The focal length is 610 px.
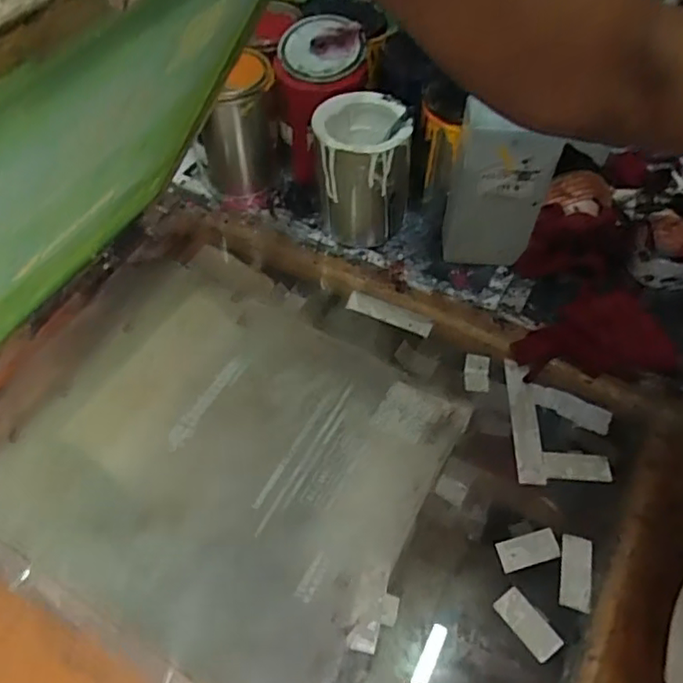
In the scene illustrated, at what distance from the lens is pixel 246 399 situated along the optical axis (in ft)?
2.069

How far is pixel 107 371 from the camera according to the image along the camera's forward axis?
2.086 feet

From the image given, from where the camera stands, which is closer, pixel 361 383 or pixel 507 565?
pixel 507 565

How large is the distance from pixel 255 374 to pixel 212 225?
0.230 metres

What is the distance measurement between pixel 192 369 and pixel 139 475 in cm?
11.9

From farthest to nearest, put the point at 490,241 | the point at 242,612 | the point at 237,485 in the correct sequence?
the point at 490,241
the point at 237,485
the point at 242,612

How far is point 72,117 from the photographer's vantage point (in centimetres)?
33.0

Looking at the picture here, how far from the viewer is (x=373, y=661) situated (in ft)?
1.652

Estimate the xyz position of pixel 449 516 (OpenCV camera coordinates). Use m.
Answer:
(0.101, 0.164, 0.575)

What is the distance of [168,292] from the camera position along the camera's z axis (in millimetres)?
703

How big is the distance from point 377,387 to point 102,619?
325 millimetres

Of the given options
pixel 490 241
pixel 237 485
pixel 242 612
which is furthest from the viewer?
pixel 490 241

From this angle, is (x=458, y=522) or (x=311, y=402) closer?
(x=458, y=522)

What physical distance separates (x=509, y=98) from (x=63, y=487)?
1.635 feet

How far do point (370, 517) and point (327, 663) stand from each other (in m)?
0.129

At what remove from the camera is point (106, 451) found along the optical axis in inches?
23.05

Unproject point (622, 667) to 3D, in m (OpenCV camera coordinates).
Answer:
(0.224, 0.261, 0.492)

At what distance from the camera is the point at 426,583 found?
1.781 ft

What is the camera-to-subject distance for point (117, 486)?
1.878 ft

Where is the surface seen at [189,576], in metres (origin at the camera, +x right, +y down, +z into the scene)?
(-0.132, 0.205, 0.535)

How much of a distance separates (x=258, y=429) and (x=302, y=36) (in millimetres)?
471

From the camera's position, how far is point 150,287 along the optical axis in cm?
71.7

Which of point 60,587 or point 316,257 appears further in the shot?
point 316,257
